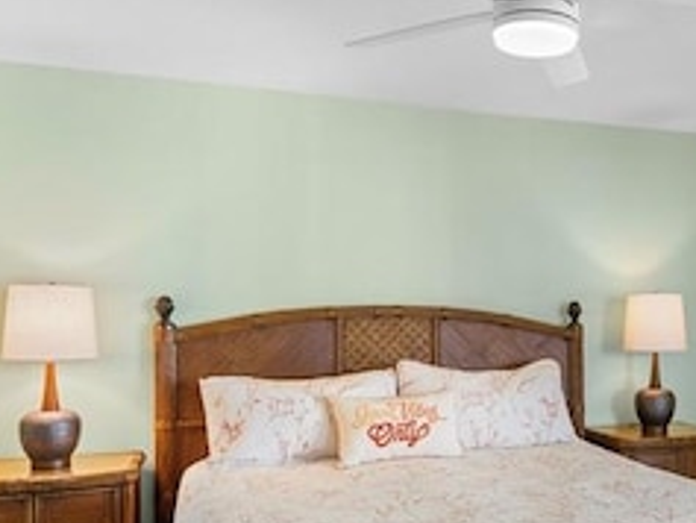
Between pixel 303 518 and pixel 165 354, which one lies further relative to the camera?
pixel 165 354

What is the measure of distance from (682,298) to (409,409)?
6.70 feet

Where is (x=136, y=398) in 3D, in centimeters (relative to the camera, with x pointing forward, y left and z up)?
(399, 91, -64)

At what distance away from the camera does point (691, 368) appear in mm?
4527

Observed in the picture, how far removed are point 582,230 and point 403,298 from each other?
43.1 inches

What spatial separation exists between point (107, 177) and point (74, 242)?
0.32 metres

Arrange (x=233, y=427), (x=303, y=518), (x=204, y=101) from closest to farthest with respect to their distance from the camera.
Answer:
(x=303, y=518), (x=233, y=427), (x=204, y=101)

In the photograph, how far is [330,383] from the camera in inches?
148

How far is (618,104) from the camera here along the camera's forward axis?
414 cm

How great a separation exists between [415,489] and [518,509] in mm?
462

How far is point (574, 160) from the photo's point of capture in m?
4.50

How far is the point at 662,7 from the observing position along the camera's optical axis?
235 cm

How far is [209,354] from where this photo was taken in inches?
157

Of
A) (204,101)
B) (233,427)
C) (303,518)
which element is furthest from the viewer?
(204,101)

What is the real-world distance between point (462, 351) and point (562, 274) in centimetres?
75

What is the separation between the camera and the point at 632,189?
4553 mm

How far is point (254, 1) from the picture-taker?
10.4 ft

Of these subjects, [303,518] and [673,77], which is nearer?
[303,518]

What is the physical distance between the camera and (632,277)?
4.50 meters

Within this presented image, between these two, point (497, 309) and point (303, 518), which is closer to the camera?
point (303, 518)

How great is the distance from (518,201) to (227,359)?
1703 millimetres

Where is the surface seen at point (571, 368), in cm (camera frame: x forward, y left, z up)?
(425, -120, -57)

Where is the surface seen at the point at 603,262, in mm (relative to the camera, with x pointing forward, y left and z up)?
(4466, -1441, -2)
